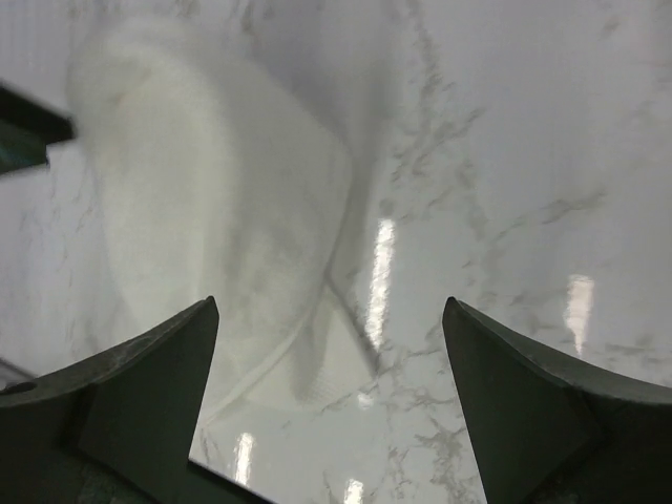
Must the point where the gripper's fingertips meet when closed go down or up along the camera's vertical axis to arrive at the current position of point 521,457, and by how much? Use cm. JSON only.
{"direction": "down", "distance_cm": 2.4}

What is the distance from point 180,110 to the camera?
23.1cm

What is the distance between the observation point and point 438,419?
0.991ft

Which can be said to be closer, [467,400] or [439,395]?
[467,400]

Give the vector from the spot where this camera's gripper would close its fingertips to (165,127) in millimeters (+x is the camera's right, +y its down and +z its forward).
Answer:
(-96, -94, 89)

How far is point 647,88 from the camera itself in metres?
0.236

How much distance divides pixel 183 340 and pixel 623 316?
25.5cm

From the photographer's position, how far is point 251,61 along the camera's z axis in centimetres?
36.0

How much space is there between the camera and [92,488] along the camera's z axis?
7.5 centimetres

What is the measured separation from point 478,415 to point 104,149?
0.250 metres

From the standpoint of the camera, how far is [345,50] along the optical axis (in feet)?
1.049

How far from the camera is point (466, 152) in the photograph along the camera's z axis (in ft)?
0.929

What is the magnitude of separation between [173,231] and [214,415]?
0.219m

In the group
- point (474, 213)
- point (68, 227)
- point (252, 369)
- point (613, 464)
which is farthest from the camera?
point (68, 227)

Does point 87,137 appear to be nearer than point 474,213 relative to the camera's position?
Yes

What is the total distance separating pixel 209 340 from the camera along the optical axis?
140mm

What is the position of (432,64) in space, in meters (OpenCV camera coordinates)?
(0.070, -0.134, 0.291)

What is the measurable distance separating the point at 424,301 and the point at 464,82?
157mm

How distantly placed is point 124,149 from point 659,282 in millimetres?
329

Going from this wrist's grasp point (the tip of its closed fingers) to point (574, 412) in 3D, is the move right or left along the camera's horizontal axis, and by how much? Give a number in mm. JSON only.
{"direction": "right", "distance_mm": 43}

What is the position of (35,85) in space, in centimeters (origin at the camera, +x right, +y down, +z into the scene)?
(-37.2, -20.9, 50.6)

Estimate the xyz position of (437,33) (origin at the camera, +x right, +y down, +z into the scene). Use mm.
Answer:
(73, -155, 288)

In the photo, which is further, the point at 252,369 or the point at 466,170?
the point at 252,369

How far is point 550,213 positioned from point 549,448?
0.218 metres

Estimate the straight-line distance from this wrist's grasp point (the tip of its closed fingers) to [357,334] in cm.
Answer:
18.5

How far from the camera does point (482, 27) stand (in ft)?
0.901

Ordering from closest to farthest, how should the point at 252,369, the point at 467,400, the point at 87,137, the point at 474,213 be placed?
the point at 467,400 < the point at 87,137 < the point at 474,213 < the point at 252,369
